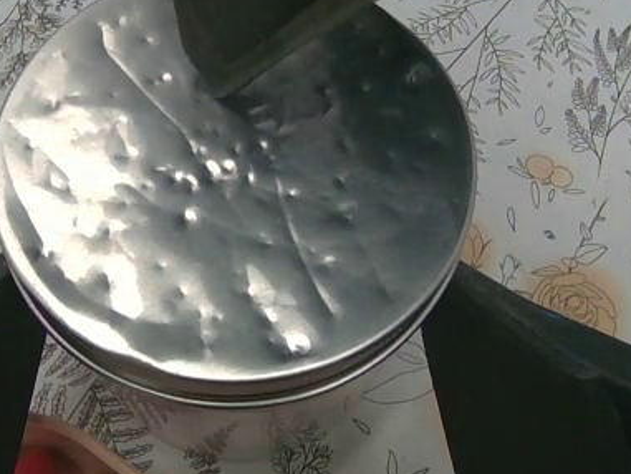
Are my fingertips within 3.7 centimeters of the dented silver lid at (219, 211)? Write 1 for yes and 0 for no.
0
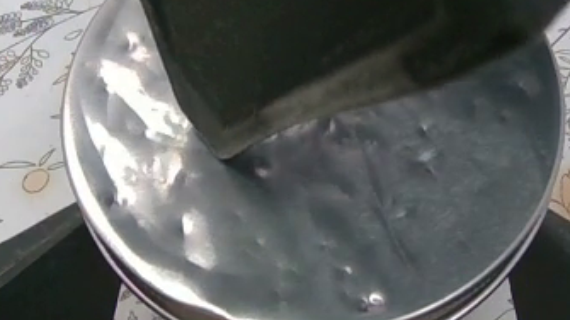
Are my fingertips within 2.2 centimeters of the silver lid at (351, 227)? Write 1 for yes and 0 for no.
0
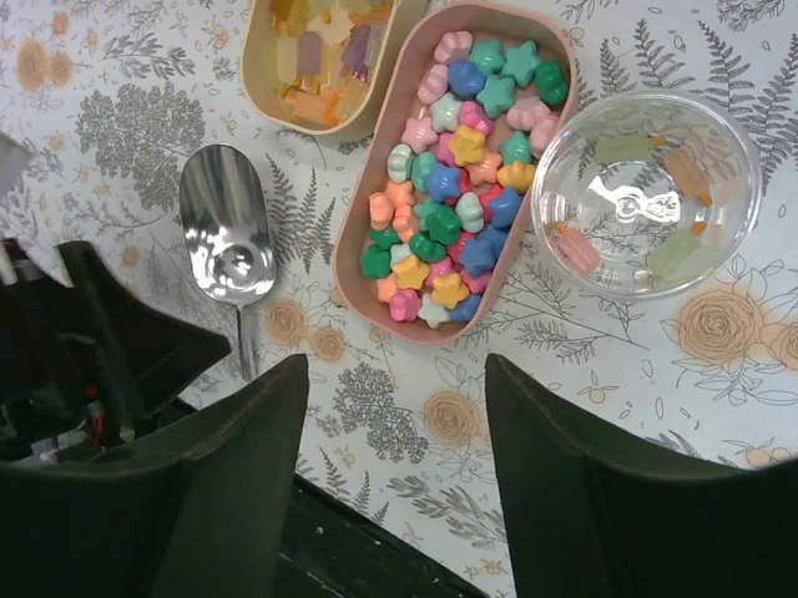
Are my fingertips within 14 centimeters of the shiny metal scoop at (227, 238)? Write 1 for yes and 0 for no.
0
